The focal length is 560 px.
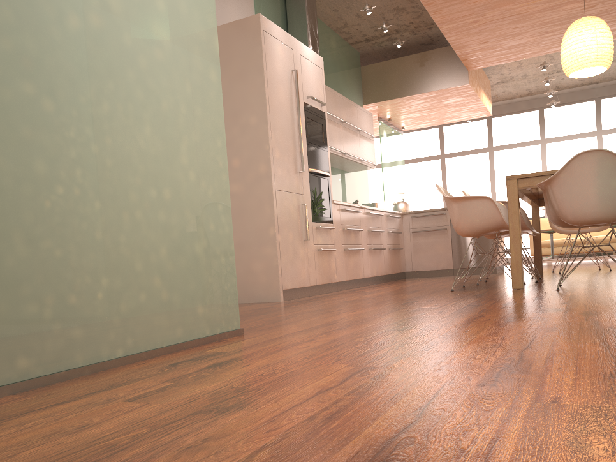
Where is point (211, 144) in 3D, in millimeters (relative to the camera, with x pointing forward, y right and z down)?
(2359, -396, -351)

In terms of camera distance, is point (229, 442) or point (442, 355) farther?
point (442, 355)

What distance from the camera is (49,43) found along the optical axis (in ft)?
5.54

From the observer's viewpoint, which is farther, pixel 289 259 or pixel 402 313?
pixel 289 259

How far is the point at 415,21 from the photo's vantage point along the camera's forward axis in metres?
7.79

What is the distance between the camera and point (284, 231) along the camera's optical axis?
15.2 ft

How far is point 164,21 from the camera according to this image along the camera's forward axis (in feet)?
7.12

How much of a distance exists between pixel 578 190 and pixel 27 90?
3.20 metres

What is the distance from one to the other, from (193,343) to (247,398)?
3.14 ft

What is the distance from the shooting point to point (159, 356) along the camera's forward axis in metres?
1.93

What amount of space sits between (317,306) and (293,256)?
108cm

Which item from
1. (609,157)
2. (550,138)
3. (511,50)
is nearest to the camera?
(609,157)

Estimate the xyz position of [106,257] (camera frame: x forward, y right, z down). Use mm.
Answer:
(1782, -636, 85)

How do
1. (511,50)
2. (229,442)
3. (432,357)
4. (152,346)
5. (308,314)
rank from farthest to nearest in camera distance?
(511,50) → (308,314) → (152,346) → (432,357) → (229,442)

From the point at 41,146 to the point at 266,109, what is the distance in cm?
307

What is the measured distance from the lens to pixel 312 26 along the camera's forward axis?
654 cm

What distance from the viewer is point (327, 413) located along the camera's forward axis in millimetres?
1024

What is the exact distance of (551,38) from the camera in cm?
706

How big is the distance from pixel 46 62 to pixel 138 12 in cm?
50

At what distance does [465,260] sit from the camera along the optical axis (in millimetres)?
7271

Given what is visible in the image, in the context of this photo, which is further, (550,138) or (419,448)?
(550,138)

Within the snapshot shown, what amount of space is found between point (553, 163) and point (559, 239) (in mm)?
2432

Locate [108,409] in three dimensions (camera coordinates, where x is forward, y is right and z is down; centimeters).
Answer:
(118, -43, 38)
